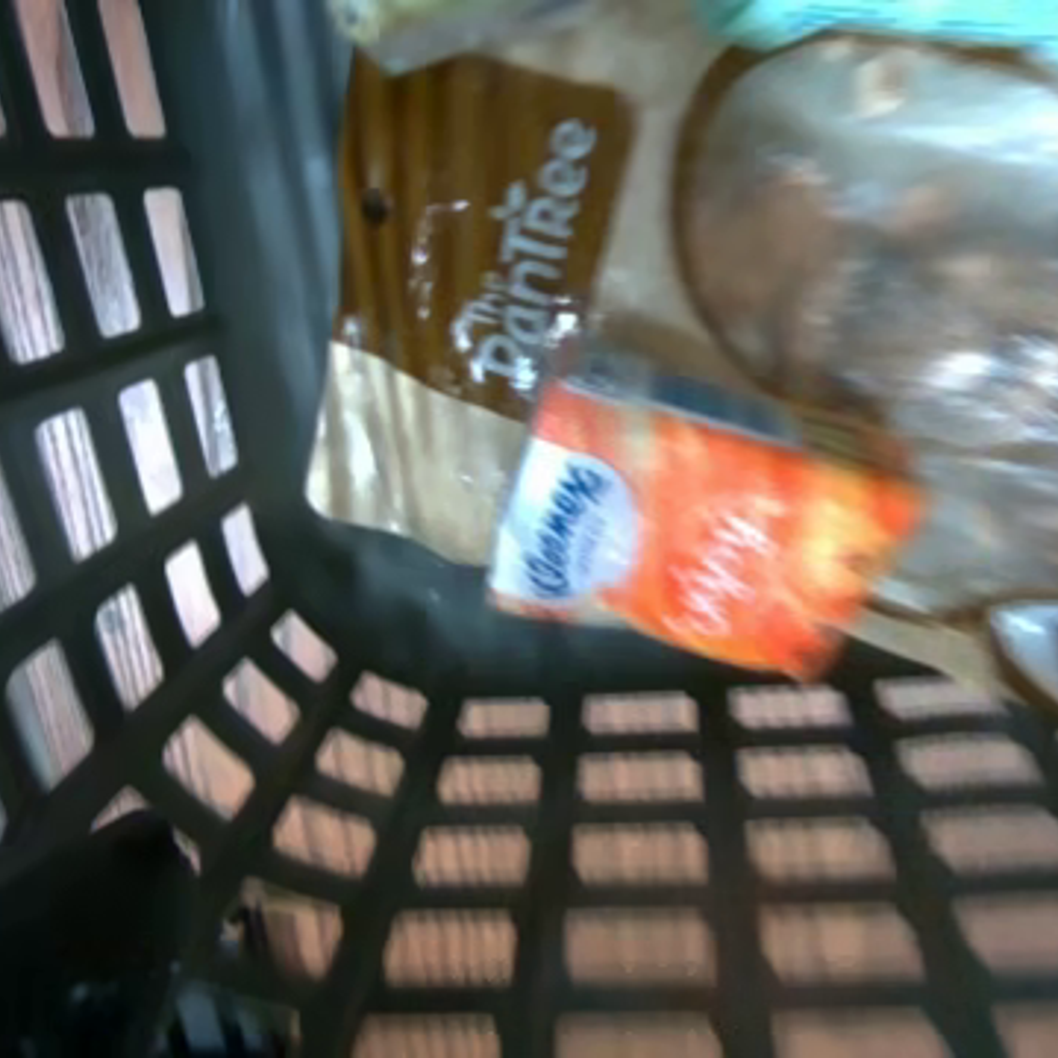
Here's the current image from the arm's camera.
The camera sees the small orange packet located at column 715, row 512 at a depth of 7 inches.
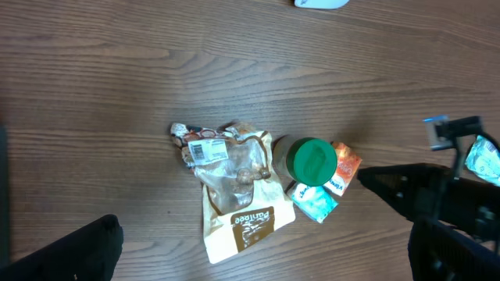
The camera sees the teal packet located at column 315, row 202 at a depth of 16 inches.
